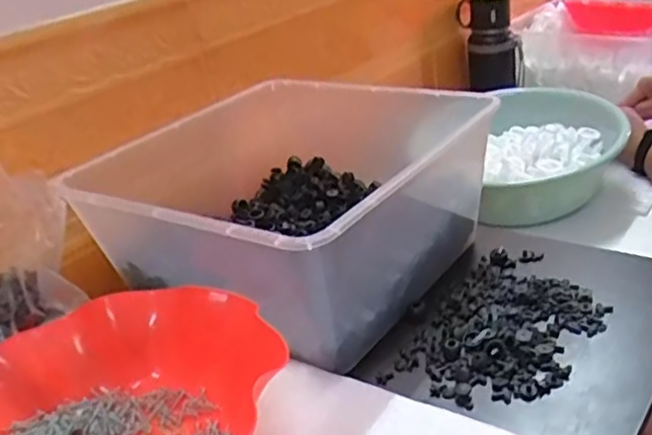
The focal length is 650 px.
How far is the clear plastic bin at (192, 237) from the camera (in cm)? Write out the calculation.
Opposite edges: (59, 192), (480, 192)
Physical size ~ 40.5 cm
Size in pixels = 480 - 59 = 421 px
Depth = focal length * physical size / size in pixels = 650 * 40.5 / 421 = 62.5 cm
